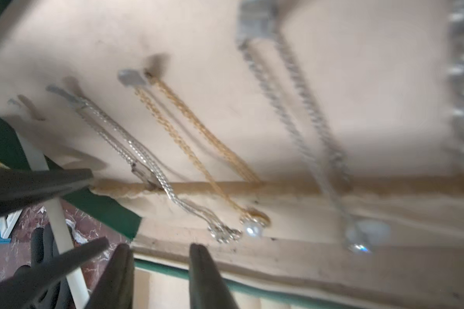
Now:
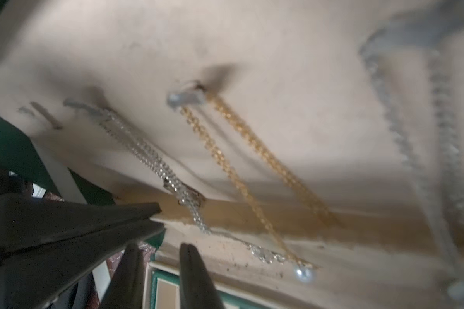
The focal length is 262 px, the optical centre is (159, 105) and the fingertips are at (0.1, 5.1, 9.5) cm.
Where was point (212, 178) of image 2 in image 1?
[171, 161]
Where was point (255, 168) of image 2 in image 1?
[199, 143]
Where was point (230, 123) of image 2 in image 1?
[172, 102]
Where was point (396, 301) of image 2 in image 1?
[319, 259]
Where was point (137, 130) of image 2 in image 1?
[107, 116]
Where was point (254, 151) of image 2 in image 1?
[194, 127]
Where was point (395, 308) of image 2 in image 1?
[318, 265]
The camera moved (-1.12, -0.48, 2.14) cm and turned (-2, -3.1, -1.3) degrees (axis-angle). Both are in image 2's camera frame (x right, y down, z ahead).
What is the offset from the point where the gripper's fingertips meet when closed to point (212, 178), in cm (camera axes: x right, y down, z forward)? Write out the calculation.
In image 1: (171, 161)
Lens distortion: small
With the camera's turn undone = (171, 161) rotated by (2, 3.1, 1.3) degrees = (184, 152)
Disparity in x = 184 − 212 = -28 px
Pixels from centre = 184 − 159 = 25 px
Depth = (focal length × move right − pixels from centre × move ahead) ÷ disparity = (262 × (-1.12) − 25 × 2.14) ÷ (-28) = (-293.44 − 53.5) ÷ (-28) = -346.94 ÷ (-28) = 12.4 cm
Right of the camera ≈ 2.5 cm
Down from the camera ≈ 3.2 cm
Offset = (right, down, depth) − fingertips = (2.5, 3.2, 12.4) − (0.1, 5.1, 9.5) = (2.4, -1.9, 2.9) cm
Between the fingers? no
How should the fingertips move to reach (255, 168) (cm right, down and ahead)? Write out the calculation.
In image 1: (199, 143)
Lens distortion: small
With the camera's turn undone = (199, 143) rotated by (2, 3.1, 1.3) degrees = (213, 135)
Disparity in x = 213 − 255 = -42 px
Pixels from centre = 213 − 159 = 54 px
Depth = (focal length × move right − pixels from centre × move ahead) ÷ disparity = (262 × (-1.12) − 54 × 2.14) ÷ (-42) = (-293.44 − 115.56) ÷ (-42) = -409 ÷ (-42) = 9.7 cm
Right of the camera = (x − centre x) × depth ÷ focal length = (255 − 159) × 9.7 ÷ 262 = 3.6 cm
Down from the camera = (y − centre y) × depth ÷ focal length = (168 − 105) × 9.7 ÷ 262 = 2.3 cm
Offset = (right, down, depth) − fingertips = (3.6, 2.3, 9.7) − (0.1, 5.1, 9.5) = (3.5, -2.8, 0.2) cm
Between the fingers? no
